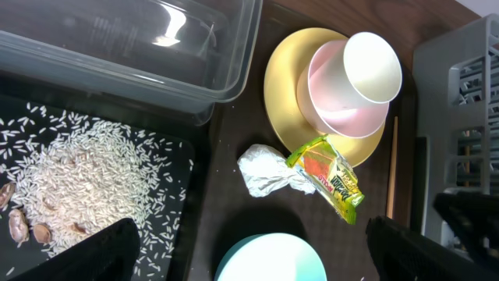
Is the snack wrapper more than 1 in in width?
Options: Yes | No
Yes
